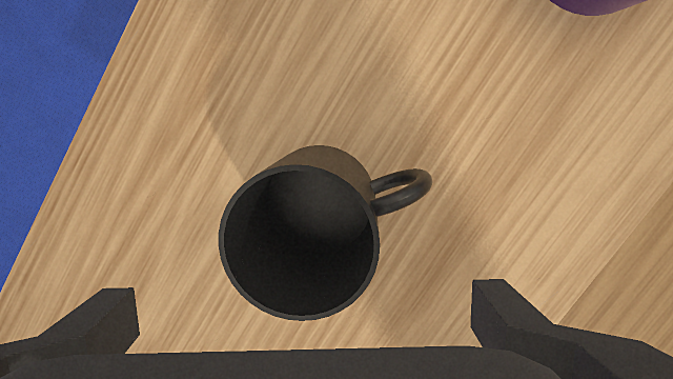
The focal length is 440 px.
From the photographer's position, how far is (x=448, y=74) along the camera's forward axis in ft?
0.994

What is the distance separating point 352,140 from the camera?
1.037ft

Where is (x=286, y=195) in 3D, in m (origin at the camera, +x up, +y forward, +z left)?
(-0.004, 0.323, 0.037)

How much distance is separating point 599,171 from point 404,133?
14.0 centimetres

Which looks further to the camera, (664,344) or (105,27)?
(105,27)

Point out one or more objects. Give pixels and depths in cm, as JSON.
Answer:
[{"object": "mug", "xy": [310, 231], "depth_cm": 32.7}]

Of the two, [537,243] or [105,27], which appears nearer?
[537,243]

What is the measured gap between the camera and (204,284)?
0.346m

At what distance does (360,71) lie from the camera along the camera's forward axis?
0.307m

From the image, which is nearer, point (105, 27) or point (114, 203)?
point (114, 203)

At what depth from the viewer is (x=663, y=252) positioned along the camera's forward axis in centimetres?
31.7

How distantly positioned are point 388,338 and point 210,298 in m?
0.144

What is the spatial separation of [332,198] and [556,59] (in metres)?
0.181

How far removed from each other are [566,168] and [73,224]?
374 mm

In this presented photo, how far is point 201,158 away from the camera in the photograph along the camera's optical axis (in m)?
0.326

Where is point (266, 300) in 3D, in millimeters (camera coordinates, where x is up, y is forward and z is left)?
(-60, 238, 38)

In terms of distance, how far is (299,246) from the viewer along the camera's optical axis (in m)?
0.330

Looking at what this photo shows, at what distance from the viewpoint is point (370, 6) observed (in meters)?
0.298
